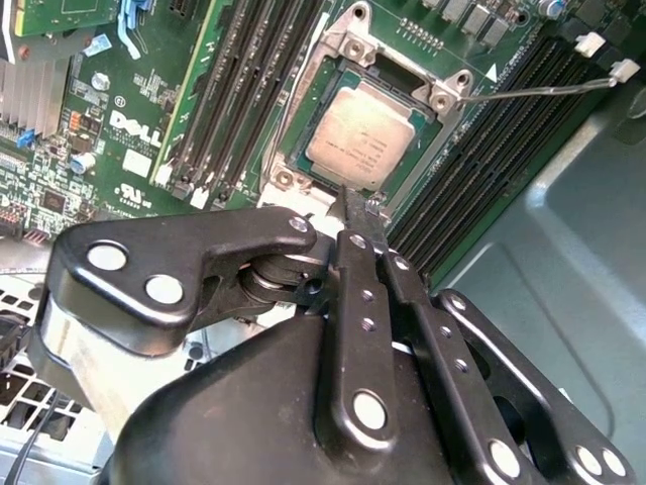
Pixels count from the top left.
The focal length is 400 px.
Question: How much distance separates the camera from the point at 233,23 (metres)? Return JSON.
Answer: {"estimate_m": 0.170}

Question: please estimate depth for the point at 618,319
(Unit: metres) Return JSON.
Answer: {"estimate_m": 0.140}

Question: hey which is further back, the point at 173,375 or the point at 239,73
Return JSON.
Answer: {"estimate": "point at 239,73"}

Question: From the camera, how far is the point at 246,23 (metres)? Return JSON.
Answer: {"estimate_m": 0.170}

